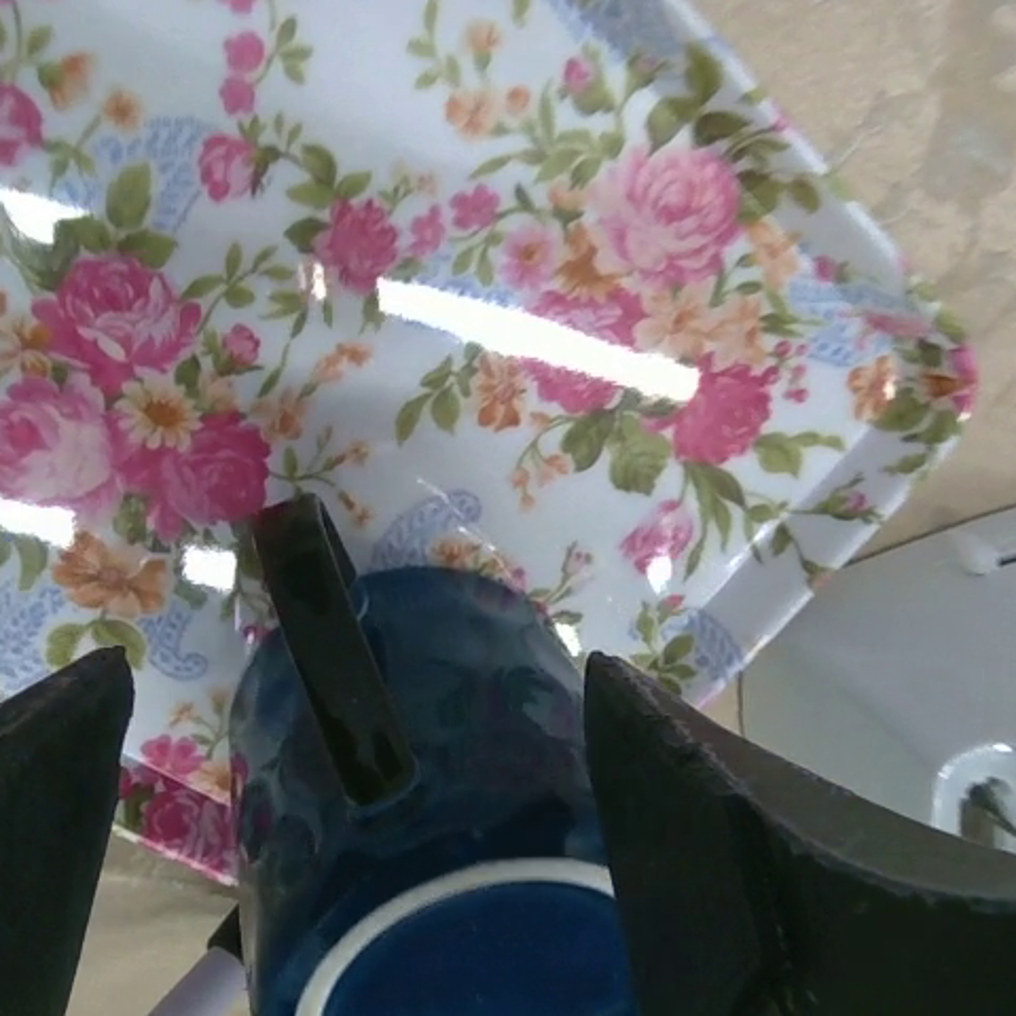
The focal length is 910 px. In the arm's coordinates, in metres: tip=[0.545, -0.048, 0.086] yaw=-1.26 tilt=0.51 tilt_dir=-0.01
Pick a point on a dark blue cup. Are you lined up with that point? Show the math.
Dark blue cup: pixel (426, 877)
Where the gripper would land: (345, 625)
Error right in the picture ≈ 0.009 m
Error up in the picture ≈ -0.029 m
Picture right, in the arm's axes = (cos(yaw), sin(yaw)) = (cos(-1.26), sin(-1.26)) = (0.306, -0.952)
Picture up, in the arm's axes = (-sin(yaw), cos(yaw)) = (0.952, 0.306)
Move = error right × picture right + error up × picture up = 0.009 × (0.306, -0.952) + (-0.029) × (0.952, 0.306) = (-0.025, -0.017) m
Goal = tip + move = (0.545, -0.048) + (-0.025, -0.017) = (0.520, -0.065) m
Length of the move = √((-0.025)² + (-0.017)²) = 0.030 m
Lined up (within 0.02 m)? 0.030 ≥ 0.02, so no
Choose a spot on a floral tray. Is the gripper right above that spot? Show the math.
Floral tray: pixel (1, 280)
Where the gripper would land: (345, 625)
Error right in the picture ≈ -0.060 m
Error up in the picture ≈ 0.055 m
Picture right, in the arm's axes = (cos(yaw), sin(yaw)) = (cos(-1.26), sin(-1.26)) = (0.306, -0.952)
Picture up, in the arm's axes = (-sin(yaw), cos(yaw)) = (0.952, 0.306)
Move = error right × picture right + error up × picture up = -0.060 × (0.306, -0.952) + 0.055 × (0.952, 0.306) = (0.034, 0.074) m
Goal = tip + move = (0.545, -0.048) + (0.034, 0.074) = (0.579, 0.026) m
Length of the move = √(0.034² + 0.074²) = 0.081 m
Lined up (within 0.02 m)? 0.081 ≥ 0.02, so no
